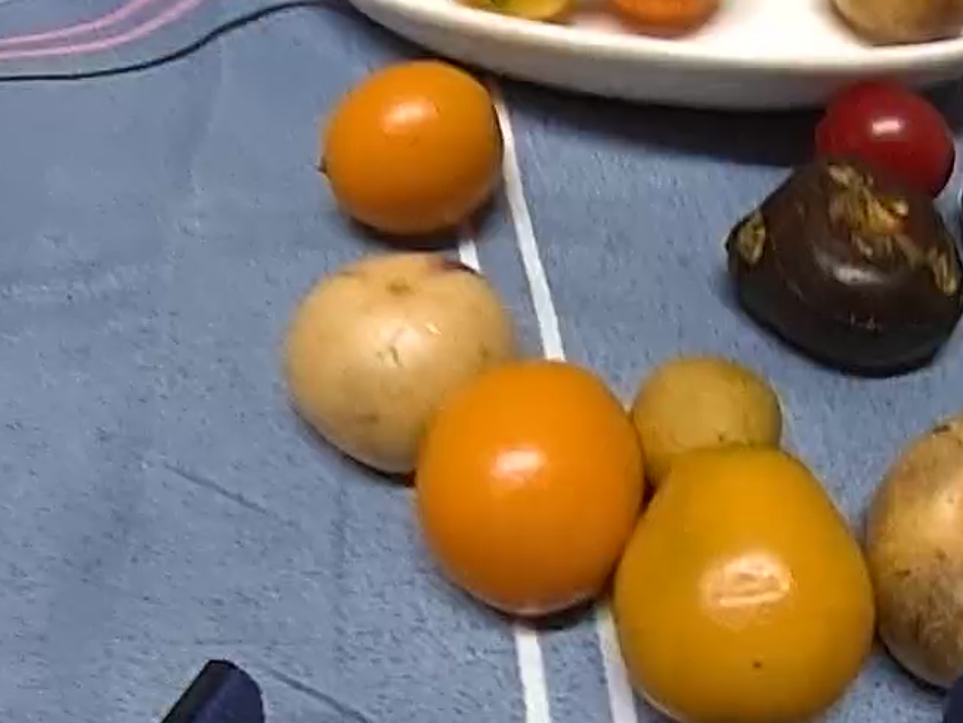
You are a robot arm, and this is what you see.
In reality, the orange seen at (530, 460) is 3 cm wide.
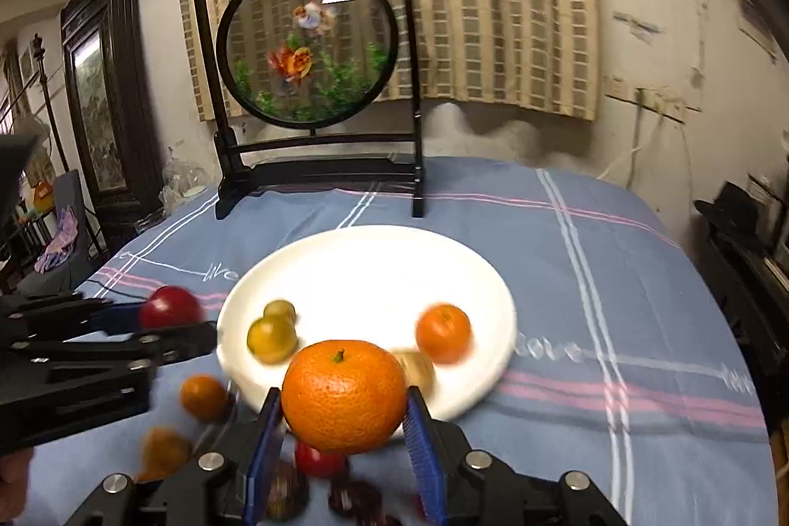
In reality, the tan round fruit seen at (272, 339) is 4 cm wide.
